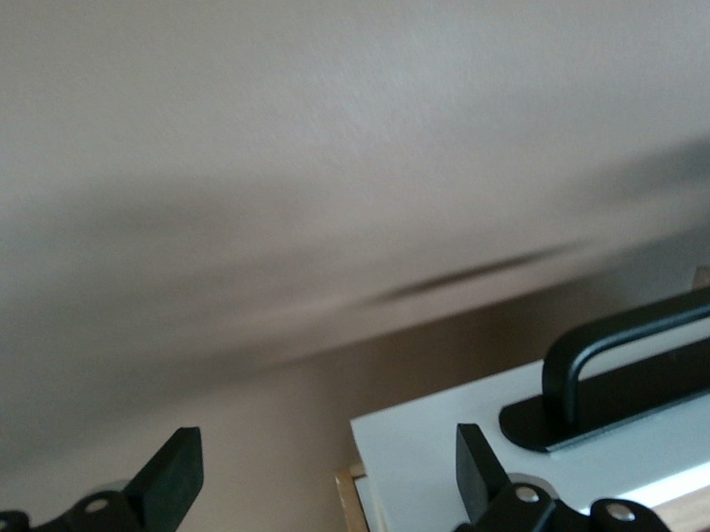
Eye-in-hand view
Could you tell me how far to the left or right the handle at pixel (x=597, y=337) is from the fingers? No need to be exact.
Right: 10 centimetres.
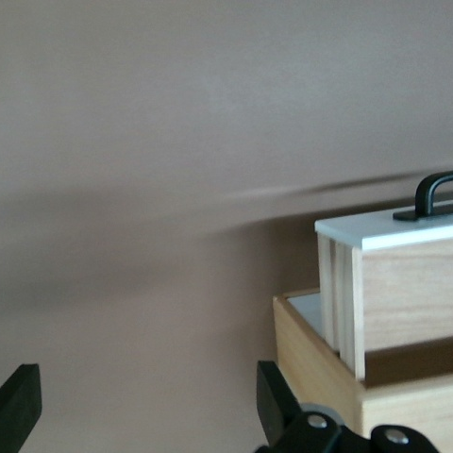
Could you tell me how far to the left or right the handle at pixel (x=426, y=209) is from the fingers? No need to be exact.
Right: 22 centimetres.
